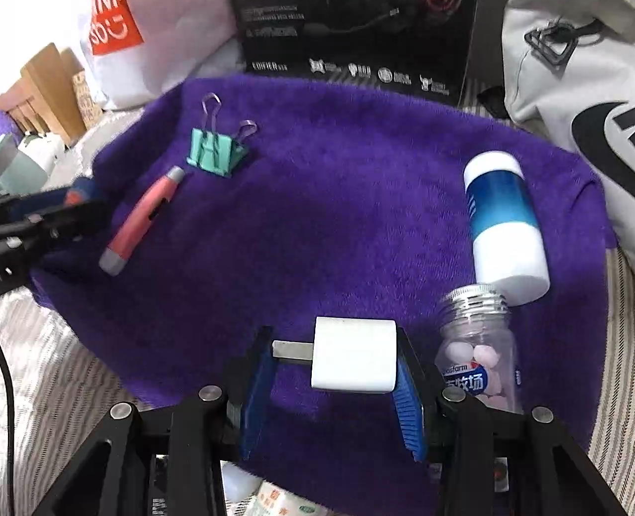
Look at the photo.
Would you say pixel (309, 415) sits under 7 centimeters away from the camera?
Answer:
No.
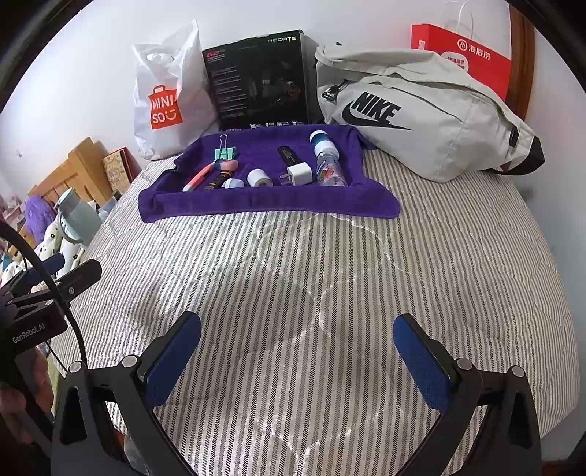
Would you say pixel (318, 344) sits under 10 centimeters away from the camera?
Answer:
No.
